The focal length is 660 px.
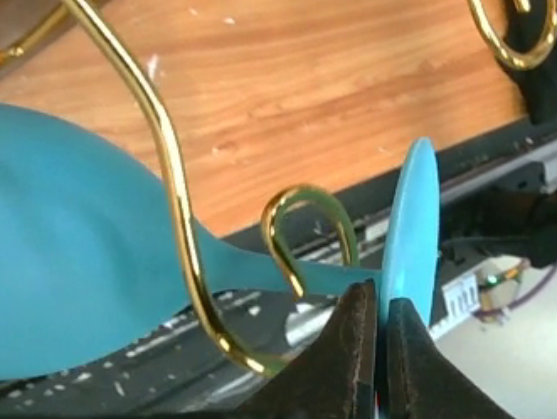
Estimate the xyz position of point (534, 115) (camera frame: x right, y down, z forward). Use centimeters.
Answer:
(25.6, -9.5, 63.3)

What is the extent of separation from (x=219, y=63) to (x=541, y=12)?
346mm

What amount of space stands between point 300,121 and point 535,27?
28.3 centimetres

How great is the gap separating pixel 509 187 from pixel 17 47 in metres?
0.438

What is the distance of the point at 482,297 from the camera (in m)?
0.630

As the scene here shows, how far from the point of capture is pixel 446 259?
1.910 ft

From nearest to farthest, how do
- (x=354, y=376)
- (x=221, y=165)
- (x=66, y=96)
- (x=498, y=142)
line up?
1. (x=354, y=376)
2. (x=66, y=96)
3. (x=221, y=165)
4. (x=498, y=142)

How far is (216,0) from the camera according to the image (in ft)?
1.436

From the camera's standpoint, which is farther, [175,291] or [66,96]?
[66,96]

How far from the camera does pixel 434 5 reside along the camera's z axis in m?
0.554

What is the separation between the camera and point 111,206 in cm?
18.0

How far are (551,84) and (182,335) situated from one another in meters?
0.422

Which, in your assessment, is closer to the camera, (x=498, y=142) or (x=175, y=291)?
(x=175, y=291)

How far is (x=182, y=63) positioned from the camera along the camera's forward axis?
429 millimetres

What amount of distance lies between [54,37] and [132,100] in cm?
5.3

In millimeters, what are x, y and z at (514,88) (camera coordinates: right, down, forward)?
(234, -121, 630)

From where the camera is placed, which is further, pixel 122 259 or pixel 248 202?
pixel 248 202

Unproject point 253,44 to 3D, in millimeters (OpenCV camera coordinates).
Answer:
(-16, -112, 457)

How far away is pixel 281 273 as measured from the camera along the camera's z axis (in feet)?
0.565

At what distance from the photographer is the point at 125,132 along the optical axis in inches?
16.22

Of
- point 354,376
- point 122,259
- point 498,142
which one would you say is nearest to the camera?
point 354,376

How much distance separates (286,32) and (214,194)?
126 millimetres

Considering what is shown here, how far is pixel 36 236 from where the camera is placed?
0.558 ft
